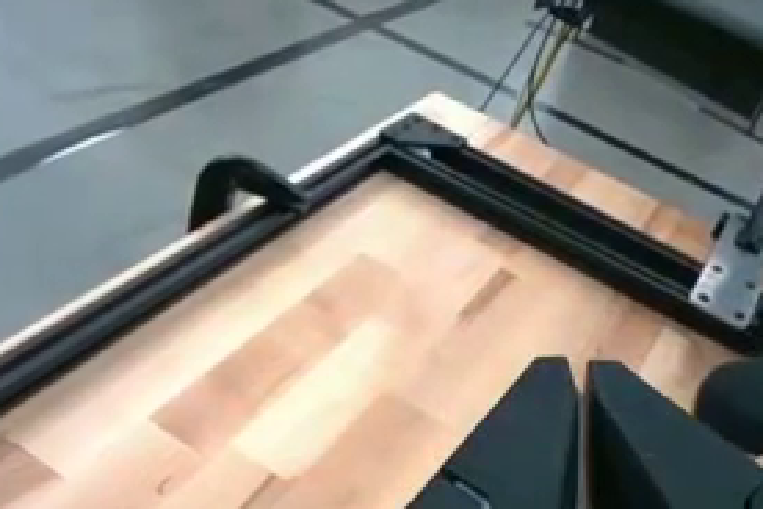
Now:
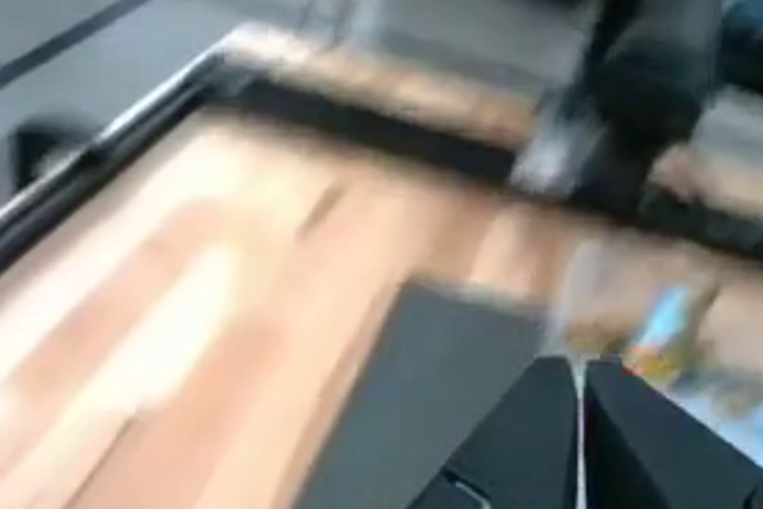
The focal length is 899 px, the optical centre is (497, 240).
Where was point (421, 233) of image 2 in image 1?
[582, 340]
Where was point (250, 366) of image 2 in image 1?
[391, 448]
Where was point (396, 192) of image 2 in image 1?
[563, 290]
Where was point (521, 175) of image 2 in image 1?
[691, 297]
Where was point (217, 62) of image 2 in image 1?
[407, 126]
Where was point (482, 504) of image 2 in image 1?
on the gripper
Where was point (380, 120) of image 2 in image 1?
[555, 213]
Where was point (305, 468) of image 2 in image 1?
out of view
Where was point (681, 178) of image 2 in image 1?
out of view
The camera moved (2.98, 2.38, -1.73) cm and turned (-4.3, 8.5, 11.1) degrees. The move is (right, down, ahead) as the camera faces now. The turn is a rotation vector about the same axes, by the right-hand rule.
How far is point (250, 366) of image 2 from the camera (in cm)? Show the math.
In image 1: (391, 448)
Lens distortion: small
With the camera's turn undone = (391, 448) rotated by (4.3, -8.5, -11.1) degrees = (292, 412)
Parallax in y = 412 − 366 = 46 px
Pixels from centre = 412 − 240 = 172 px
Depth = (focal length × move down − pixels from centre × move ahead) / parallax = (899 × 2.38 − 172 × (-1.73)) / 46 = (2139.62 − (-297.56)) / 46 = 2437.18 / 46 = 53.0 cm
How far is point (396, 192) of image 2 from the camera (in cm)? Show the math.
In image 1: (563, 290)
Lens distortion: small
With the camera's turn undone = (563, 290) rotated by (4.3, -8.5, -11.1) degrees = (432, 222)
Parallax in x = 432 − 396 = 36 px
Pixels from centre = 432 − 497 = -65 px
Depth = (focal length × move right − pixels from centre × move ahead) / parallax = (899 × 2.98 − (-65) × (-1.73)) / 36 = (2679.02 − 112.45) / 36 = 2566.57 / 36 = 71.3 cm
